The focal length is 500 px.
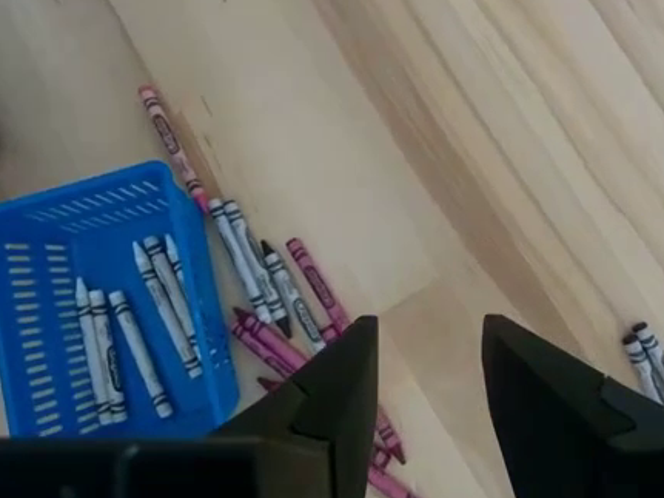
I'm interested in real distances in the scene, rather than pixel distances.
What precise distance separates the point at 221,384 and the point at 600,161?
0.25 metres

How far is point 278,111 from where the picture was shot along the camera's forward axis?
12.62 inches

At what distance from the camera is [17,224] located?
29.5 cm

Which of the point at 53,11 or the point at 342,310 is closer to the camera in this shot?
the point at 342,310

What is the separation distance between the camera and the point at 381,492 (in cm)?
29.2

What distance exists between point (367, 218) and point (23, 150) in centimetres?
23.4

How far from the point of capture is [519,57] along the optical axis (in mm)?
293

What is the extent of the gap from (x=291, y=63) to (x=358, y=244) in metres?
0.12

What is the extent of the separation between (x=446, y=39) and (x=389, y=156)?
8.1 centimetres

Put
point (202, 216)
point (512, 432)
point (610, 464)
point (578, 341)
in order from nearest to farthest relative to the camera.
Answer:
point (610, 464) → point (512, 432) → point (578, 341) → point (202, 216)

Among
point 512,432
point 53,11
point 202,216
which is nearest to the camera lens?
point 512,432

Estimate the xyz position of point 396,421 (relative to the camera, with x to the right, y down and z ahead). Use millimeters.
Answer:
(39, 102, 294)

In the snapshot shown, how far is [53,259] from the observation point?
323 mm

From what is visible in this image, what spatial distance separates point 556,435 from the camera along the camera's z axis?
68 mm

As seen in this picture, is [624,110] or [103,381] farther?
[103,381]

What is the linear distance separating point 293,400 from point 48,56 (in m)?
0.37

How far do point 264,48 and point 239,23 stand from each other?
0.079ft

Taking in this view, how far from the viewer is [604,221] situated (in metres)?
0.28

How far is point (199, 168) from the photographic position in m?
0.33

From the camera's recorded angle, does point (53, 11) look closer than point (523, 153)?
No

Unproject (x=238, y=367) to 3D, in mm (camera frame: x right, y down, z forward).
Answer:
(-56, 73, 314)

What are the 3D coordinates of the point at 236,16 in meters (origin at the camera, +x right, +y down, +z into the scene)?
(-0.061, -0.151, 0.330)

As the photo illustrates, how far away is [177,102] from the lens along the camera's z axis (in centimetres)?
33.4
